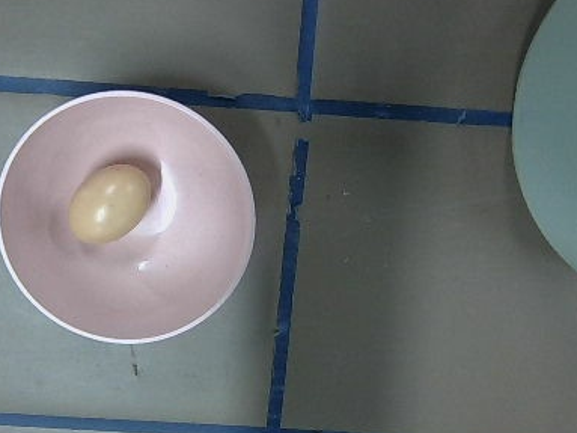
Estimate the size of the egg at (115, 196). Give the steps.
True size ≈ 5.9 cm
Opposite edges: (76, 236), (142, 170)
Size in the image = √((142 − 76)² + (236 − 170)²) = 93 px
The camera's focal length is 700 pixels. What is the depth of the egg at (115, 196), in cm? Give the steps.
Distance = focal length × true size ÷ size in the image = 700 × 5.9 ÷ 93 = 44.4 cm
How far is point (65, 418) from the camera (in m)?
0.507
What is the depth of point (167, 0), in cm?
44.2
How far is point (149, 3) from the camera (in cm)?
44.2
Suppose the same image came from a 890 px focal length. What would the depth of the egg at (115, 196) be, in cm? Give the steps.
Distance = focal length × true size ÷ size in the image = 890 × 5.9 ÷ 93 = 56.5 cm
